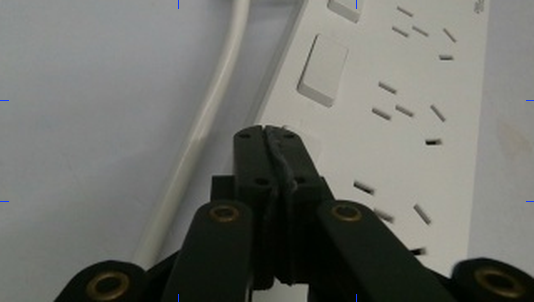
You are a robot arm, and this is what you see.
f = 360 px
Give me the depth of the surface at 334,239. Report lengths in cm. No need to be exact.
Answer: 7 cm
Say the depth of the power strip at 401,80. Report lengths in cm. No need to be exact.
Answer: 15 cm
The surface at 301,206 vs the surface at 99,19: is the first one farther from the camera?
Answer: No
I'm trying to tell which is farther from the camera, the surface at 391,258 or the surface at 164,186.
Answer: The surface at 164,186
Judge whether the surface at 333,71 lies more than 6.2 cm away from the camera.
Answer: Yes
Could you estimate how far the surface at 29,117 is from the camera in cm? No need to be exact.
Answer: 12 cm
